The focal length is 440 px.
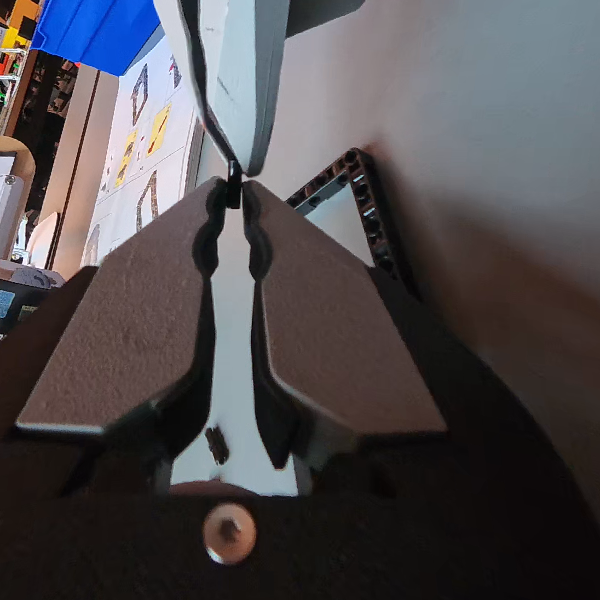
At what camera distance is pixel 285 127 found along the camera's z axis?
0.698ft

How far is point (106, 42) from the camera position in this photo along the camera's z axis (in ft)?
1.361

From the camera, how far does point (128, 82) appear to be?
0.411 m

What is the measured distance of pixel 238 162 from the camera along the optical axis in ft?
0.444

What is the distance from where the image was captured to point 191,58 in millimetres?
120

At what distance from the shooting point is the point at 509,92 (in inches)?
5.31

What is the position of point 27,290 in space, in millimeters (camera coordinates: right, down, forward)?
(-255, -13, 382)

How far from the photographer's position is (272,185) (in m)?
0.213

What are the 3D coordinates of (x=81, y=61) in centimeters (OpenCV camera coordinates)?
(-25.1, -27.9, 43.5)

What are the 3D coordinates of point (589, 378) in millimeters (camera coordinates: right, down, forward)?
(63, 14, 115)

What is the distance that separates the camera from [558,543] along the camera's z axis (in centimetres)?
6.4

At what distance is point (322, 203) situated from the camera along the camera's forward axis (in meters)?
0.184
